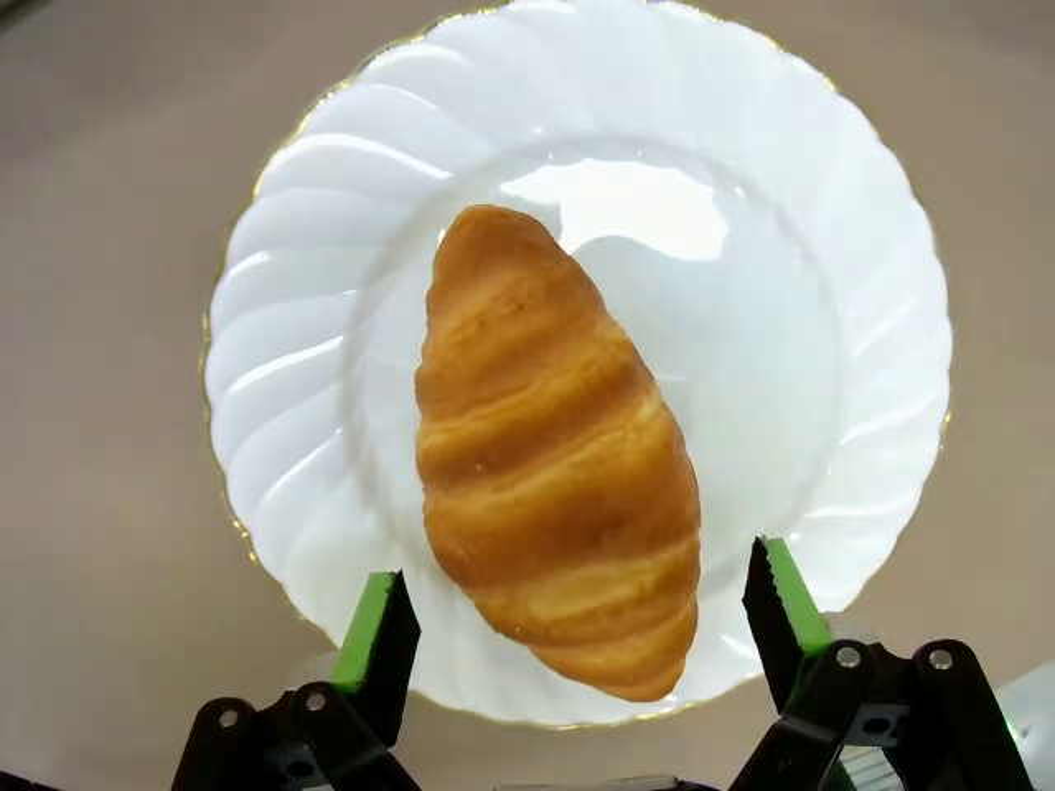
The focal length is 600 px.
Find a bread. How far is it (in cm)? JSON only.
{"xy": [554, 468], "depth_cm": 12.9}
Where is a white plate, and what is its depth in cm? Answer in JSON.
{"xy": [745, 223], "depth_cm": 15.1}
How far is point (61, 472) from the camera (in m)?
0.170
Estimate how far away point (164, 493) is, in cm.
17.4
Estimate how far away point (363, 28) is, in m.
0.137
